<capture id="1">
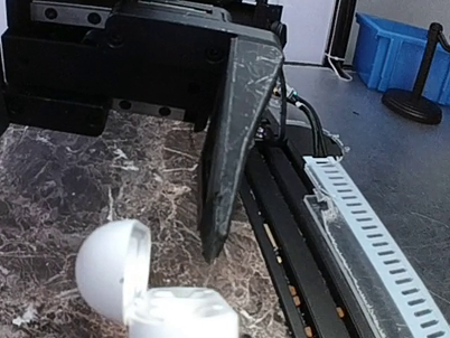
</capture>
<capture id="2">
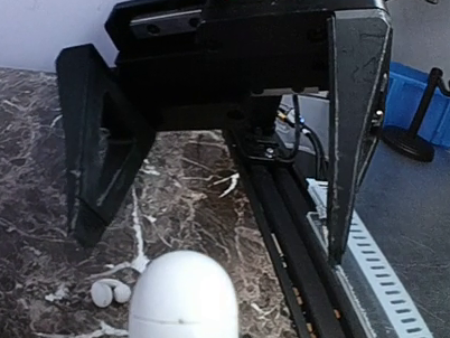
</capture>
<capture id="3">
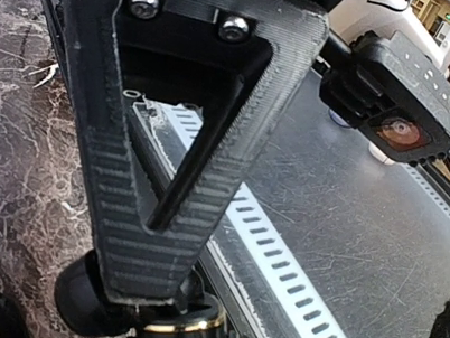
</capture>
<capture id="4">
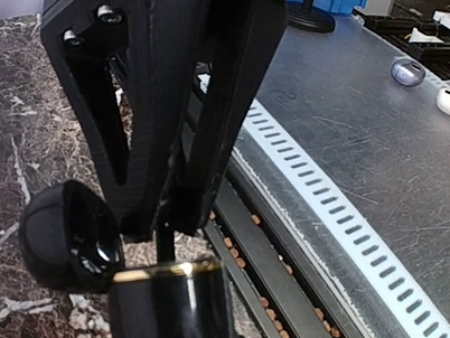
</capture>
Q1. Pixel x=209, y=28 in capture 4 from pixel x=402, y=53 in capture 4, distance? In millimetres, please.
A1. 612 mm.

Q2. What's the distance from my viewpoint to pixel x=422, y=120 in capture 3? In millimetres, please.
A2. 119 mm.

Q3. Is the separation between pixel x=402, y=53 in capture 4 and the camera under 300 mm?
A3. No.

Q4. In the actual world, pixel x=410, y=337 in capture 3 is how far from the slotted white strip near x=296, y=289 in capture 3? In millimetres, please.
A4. 115 mm.

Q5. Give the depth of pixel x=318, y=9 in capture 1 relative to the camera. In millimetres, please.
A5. 676 mm.

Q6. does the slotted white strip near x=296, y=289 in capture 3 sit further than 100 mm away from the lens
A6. Yes.

